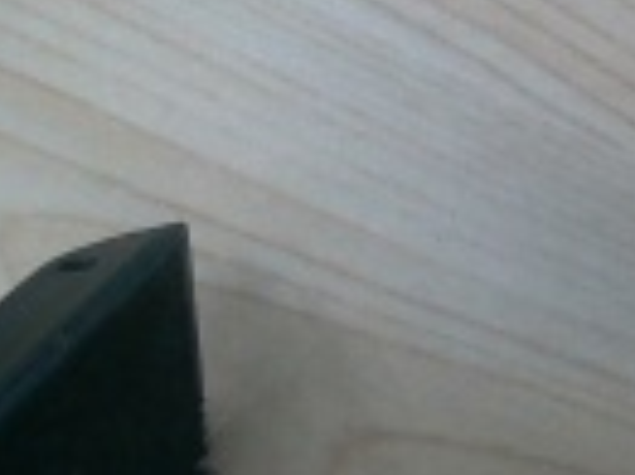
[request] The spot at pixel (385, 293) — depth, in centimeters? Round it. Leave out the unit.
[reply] 11
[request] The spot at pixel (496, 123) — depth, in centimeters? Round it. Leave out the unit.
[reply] 12
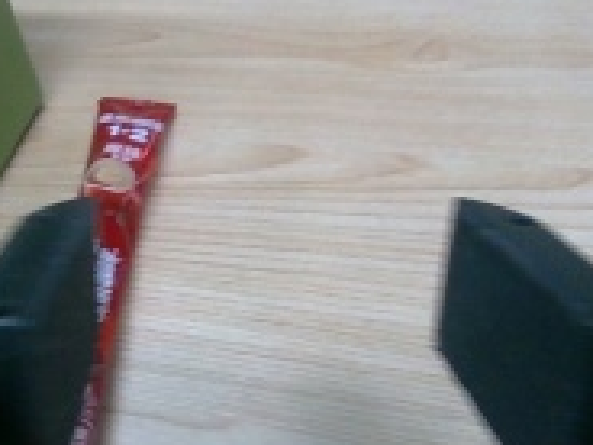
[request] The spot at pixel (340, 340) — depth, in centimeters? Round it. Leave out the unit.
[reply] 18
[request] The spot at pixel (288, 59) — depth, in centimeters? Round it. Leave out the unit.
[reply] 26
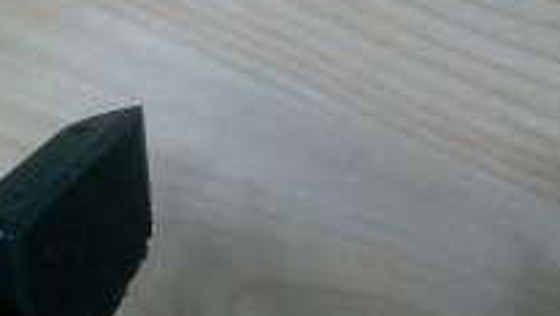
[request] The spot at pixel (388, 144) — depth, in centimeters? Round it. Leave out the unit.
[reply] 13
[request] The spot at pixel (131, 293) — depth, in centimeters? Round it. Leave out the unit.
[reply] 11
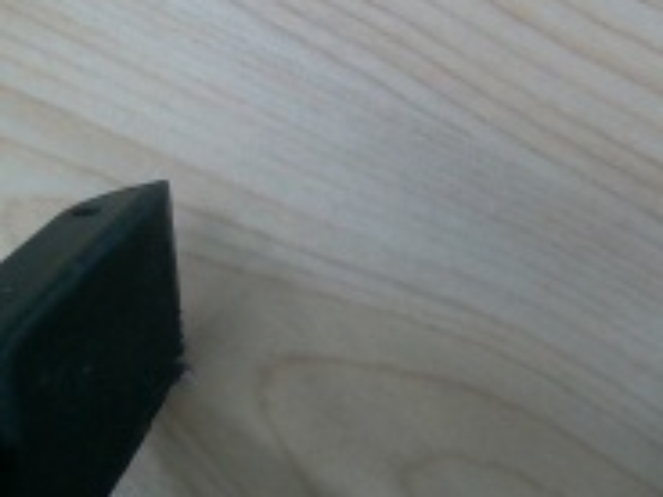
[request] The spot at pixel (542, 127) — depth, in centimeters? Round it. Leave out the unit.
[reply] 11
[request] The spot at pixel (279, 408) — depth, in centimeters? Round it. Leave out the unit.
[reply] 10
